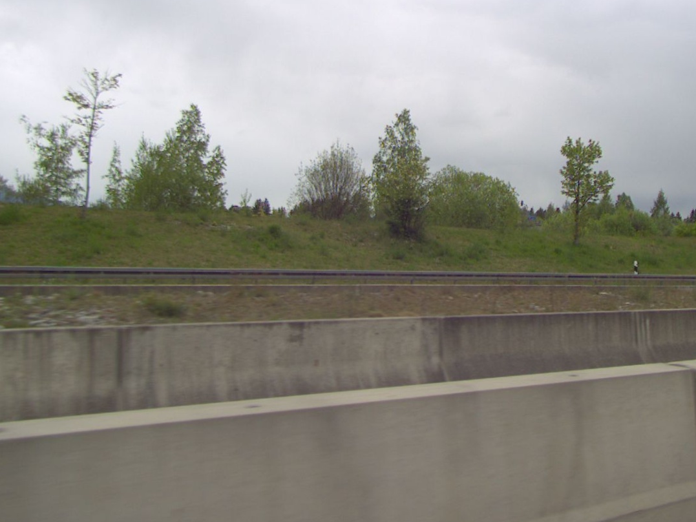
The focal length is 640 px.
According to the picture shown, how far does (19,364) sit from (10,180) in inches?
1080

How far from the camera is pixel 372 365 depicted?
270 inches

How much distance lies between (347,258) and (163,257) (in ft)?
26.8

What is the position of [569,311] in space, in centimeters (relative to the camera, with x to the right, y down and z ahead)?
(311, 67, 879)

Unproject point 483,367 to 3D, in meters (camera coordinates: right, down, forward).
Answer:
(1.63, 1.22, 7.52)

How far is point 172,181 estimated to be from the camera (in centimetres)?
3225

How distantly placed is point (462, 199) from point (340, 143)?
11459 millimetres

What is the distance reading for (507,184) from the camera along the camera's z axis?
51543mm

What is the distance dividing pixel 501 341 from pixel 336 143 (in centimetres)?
3035

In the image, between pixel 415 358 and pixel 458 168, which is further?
pixel 458 168

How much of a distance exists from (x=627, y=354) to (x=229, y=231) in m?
22.5

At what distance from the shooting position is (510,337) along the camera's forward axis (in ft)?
25.9

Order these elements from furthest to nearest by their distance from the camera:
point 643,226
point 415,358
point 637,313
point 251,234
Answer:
point 643,226
point 251,234
point 637,313
point 415,358

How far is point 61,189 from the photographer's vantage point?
108ft

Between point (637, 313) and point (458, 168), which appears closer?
point (637, 313)

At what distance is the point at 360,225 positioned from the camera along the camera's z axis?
34.4m

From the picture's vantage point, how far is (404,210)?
33.6 meters

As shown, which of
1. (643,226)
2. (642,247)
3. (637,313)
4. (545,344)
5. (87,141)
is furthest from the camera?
(643,226)

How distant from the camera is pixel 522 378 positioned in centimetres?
768

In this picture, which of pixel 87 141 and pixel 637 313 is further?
pixel 87 141

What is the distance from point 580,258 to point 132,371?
117ft

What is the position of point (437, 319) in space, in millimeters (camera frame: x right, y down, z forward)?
(1056, 658, 7364)

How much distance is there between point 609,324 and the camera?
8.71 m
